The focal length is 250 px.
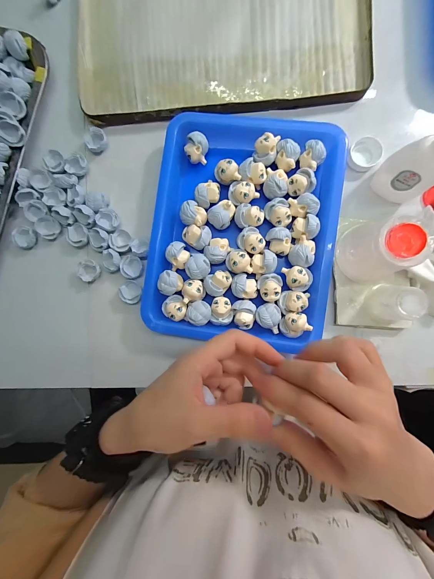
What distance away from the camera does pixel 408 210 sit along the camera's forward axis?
0.830 ft

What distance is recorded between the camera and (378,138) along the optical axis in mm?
248

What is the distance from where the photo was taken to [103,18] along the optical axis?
0.279 metres

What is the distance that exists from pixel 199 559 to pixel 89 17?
1.656 feet

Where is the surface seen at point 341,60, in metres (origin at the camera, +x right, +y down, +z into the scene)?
(0.127, -0.233, 0.256)

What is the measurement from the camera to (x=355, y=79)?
0.258m

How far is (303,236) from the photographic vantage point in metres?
0.241

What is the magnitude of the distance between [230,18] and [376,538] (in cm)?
47.6

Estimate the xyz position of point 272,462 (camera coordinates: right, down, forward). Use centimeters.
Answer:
(5.1, 15.8, 23.1)

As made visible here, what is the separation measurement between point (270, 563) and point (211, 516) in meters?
0.043

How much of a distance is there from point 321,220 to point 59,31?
1.199 feet

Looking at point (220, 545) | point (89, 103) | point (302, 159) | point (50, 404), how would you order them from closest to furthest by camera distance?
point (220, 545), point (302, 159), point (89, 103), point (50, 404)

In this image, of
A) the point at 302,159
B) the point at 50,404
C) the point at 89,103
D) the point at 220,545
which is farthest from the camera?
the point at 50,404

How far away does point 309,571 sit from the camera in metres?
0.148

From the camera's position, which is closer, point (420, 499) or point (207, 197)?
point (420, 499)

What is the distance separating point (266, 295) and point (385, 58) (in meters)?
0.281

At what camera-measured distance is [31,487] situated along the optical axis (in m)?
0.244

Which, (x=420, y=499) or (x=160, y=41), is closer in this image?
(x=420, y=499)

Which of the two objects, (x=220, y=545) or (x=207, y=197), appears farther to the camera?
(x=207, y=197)

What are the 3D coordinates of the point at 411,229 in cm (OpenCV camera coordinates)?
(14.5, -4.5, 18.8)

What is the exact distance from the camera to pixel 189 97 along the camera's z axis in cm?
26.8

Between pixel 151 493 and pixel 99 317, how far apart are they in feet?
0.560

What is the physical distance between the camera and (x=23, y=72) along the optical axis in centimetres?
28.2
